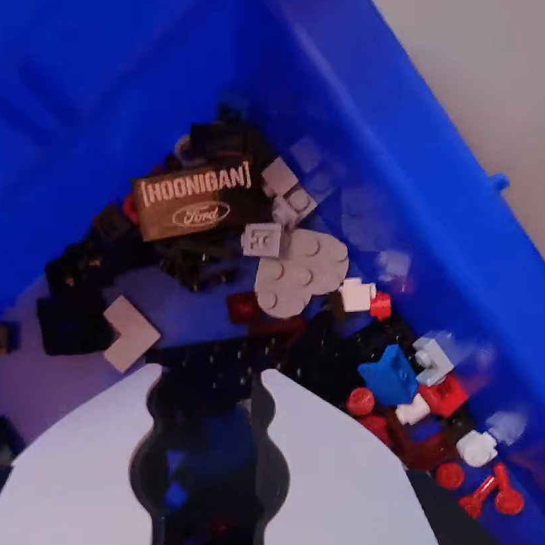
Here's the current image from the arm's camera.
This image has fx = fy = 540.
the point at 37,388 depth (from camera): 0.150 m.
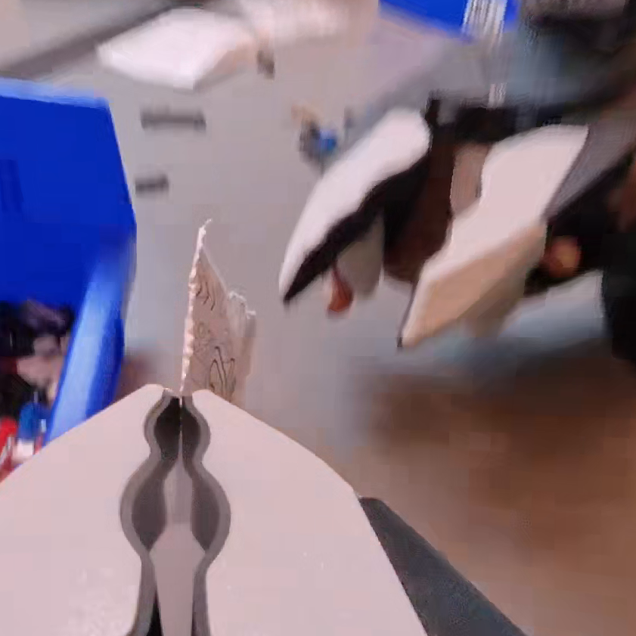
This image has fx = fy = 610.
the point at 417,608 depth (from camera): 0.075 m.
